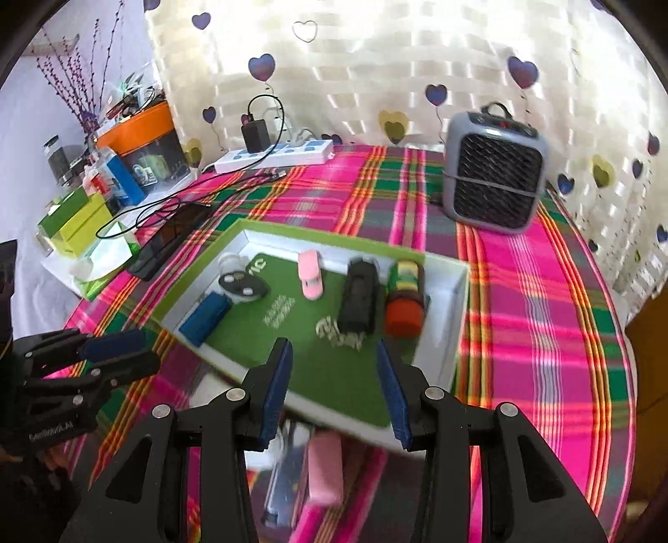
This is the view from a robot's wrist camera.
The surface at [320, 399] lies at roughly 16.5 centimeters from the camera.
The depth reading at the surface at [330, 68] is 36.4 centimeters.
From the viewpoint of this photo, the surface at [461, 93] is 33.1 centimeters away.
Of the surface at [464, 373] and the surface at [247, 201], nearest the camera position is the surface at [464, 373].
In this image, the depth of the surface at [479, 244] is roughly 24.2 centimeters.
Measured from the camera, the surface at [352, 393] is 16.5 centimeters away.
